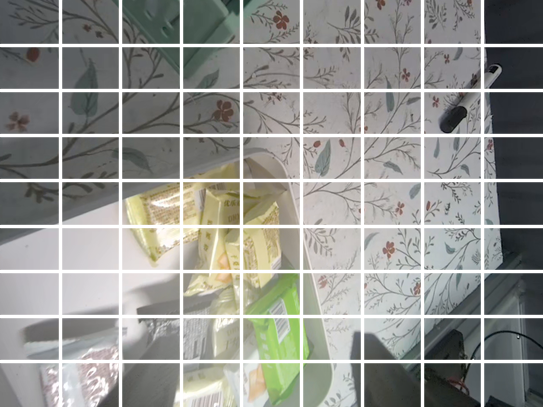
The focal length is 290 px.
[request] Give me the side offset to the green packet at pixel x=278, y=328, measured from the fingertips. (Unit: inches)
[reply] right: 0.5 inches
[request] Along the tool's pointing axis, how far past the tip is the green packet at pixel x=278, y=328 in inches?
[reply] 3.0 inches
